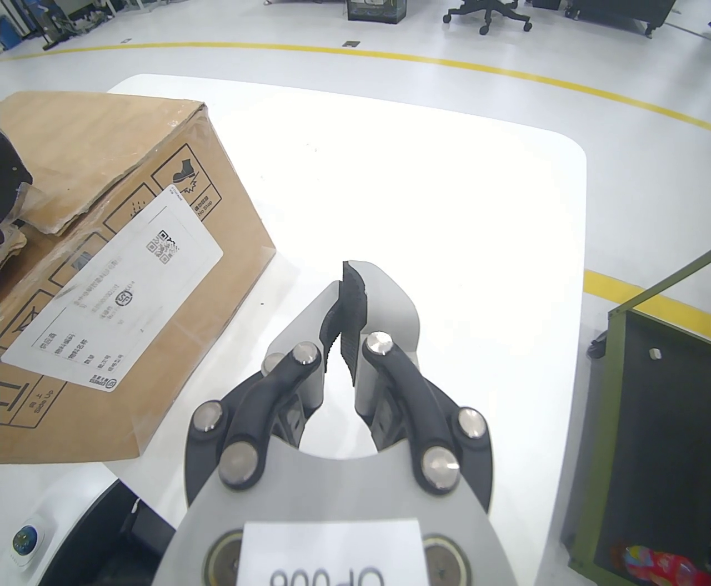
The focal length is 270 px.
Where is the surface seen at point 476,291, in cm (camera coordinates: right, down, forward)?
(13.1, 0.5, 26.0)

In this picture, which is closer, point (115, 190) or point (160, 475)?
point (115, 190)

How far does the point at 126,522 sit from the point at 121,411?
0.539m

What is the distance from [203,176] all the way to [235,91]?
461mm

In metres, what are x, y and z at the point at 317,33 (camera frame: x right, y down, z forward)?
(-0.211, -2.099, 2.078)

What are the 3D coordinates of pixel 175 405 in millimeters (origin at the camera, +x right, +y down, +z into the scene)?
(-150, 106, 234)

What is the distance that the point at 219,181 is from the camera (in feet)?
0.662

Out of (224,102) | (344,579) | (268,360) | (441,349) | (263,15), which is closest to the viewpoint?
(344,579)

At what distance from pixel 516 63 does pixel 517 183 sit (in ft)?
6.857

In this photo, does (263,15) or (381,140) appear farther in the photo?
(263,15)

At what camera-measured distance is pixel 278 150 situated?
40.0cm

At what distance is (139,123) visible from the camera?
0.163 m

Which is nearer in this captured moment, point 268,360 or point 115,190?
point 268,360

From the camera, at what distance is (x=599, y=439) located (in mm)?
581

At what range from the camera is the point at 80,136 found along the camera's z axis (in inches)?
6.47

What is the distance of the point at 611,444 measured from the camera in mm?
554

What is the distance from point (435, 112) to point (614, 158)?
1.431 meters

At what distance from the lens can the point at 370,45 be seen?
6.148 ft

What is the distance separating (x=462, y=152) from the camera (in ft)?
1.171

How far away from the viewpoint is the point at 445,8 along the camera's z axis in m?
2.163

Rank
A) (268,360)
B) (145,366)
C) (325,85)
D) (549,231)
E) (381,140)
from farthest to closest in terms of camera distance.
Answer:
(325,85), (381,140), (549,231), (145,366), (268,360)

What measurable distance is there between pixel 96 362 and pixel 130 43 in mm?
4115

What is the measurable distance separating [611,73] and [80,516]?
3105 mm
